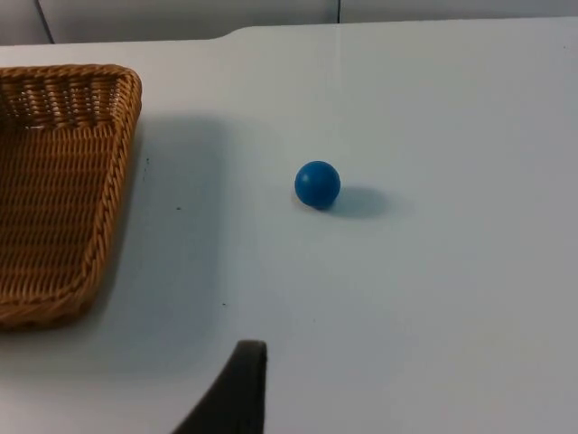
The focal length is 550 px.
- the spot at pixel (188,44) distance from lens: 70.7 cm
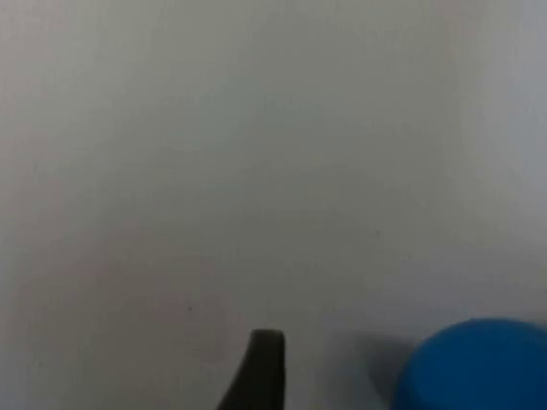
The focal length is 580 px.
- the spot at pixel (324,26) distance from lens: 12.4 cm
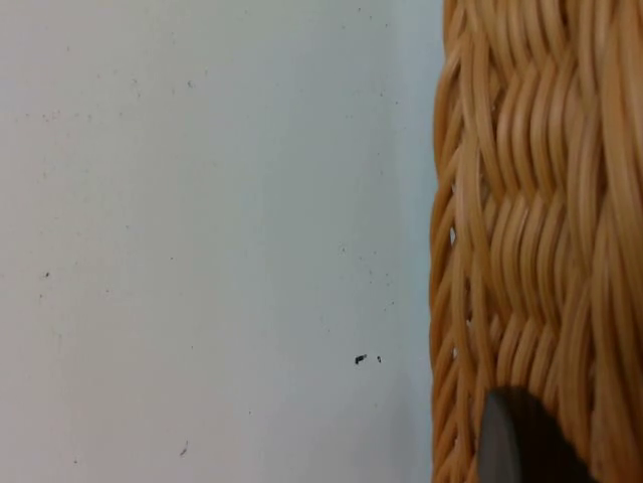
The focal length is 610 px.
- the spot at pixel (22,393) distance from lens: 21.0 cm
